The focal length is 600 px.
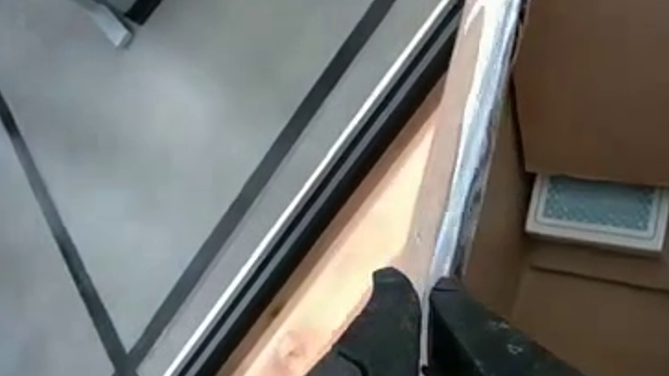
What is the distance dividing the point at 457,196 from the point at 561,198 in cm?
17.6

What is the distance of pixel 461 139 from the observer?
0.11 m

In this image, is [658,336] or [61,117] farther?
[61,117]

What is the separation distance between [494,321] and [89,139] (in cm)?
232.8

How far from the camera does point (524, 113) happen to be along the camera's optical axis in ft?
0.82

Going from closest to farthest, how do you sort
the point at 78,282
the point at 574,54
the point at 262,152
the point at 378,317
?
the point at 378,317
the point at 574,54
the point at 262,152
the point at 78,282

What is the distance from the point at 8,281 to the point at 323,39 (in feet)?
5.00

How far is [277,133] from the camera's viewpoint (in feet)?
5.41

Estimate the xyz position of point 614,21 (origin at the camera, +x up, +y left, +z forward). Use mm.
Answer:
(61, -103, 214)

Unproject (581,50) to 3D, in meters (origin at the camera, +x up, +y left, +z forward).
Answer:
(0.053, -0.095, 0.225)

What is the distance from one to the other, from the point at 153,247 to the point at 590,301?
67.06 inches

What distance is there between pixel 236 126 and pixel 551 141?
5.121 ft

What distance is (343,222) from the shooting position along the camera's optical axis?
41.7 centimetres

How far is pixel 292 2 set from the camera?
1782 millimetres

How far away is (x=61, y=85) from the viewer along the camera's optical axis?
2.45 meters

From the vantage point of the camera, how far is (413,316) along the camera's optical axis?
0.09 metres

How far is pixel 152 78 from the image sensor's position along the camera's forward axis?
6.851 ft

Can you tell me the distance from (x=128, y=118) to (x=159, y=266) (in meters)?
0.60

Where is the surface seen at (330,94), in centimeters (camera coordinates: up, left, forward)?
(24.4, 0.7, 157.7)

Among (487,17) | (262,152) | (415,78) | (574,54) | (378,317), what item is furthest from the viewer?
(262,152)

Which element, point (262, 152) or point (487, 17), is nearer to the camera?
point (487, 17)

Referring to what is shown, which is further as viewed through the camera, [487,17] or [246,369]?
[246,369]

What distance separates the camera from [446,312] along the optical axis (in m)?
0.09
